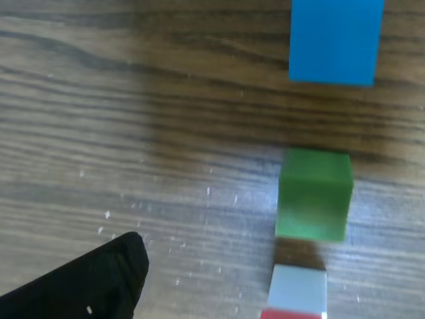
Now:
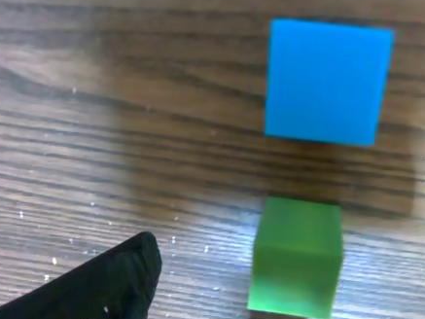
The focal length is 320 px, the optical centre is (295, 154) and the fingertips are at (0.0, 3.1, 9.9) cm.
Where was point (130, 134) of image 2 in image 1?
[175, 98]
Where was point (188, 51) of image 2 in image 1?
[222, 25]
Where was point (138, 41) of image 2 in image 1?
[181, 19]
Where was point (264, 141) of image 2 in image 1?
[284, 99]
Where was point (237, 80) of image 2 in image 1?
[262, 47]
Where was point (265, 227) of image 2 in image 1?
[288, 165]
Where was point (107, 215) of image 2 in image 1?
[153, 171]
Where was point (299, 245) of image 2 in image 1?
[317, 176]
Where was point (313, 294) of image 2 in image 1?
[329, 218]
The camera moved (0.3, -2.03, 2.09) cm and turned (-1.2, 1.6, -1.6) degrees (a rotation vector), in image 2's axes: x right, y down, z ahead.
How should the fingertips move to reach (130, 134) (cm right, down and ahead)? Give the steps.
In image 1: (175, 98)
Lens distortion: small
With the camera's turn undone = (175, 98) rotated by (1.2, -1.6, 1.6) degrees = (166, 87)
Parallax in y = 87 - 134 = -47 px
Pixels from centre = 87 - 154 = -67 px
Depth = (focal length · move down - pixels from centre · move ahead) / parallax = (320 · (-2.03) - (-67) · 2.09) / (-47) = (-649.6 - (-140.03)) / (-47) = -509.57 / (-47) = 10.8 cm
Right of the camera = (x - centre x) · depth / focal length = (130 - 295) · 10.8 / 320 = -5.6 cm
Down from the camera = (y - centre y) · depth / focal length = (134 - 154) · 10.8 / 320 = -0.7 cm
Offset = (right, down, depth) - fingertips = (-5.6, -0.7, 10.8) - (0.0, 3.1, 9.9) = (-5.6, -3.8, 0.9) cm
Between the fingers? no
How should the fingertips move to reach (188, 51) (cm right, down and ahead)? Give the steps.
In image 1: (222, 25)
Lens distortion: small
With the camera's turn undone = (222, 25) rotated by (1.2, -1.6, 1.6) degrees = (216, 14)
Parallax in y = 14 - 51 = -37 px
Pixels from centre = 14 - 154 = -140 px
Depth = (focal length · move down - pixels from centre · move ahead) / parallax = (320 · (-2.03) - (-140) · 2.09) / (-37) = (-649.6 - (-292.6)) / (-37) = -357 / (-37) = 9.6 cm
Right of the camera = (x - centre x) · depth / focal length = (188 - 295) · 9.6 / 320 = -3.2 cm
Down from the camera = (y - centre y) · depth / focal length = (51 - 154) · 9.6 / 320 = -3.1 cm
Offset = (right, down, depth) - fingertips = (-3.2, -3.1, 9.6) - (0.0, 3.1, 9.9) = (-3.2, -6.2, -0.3) cm
Between the fingers? no
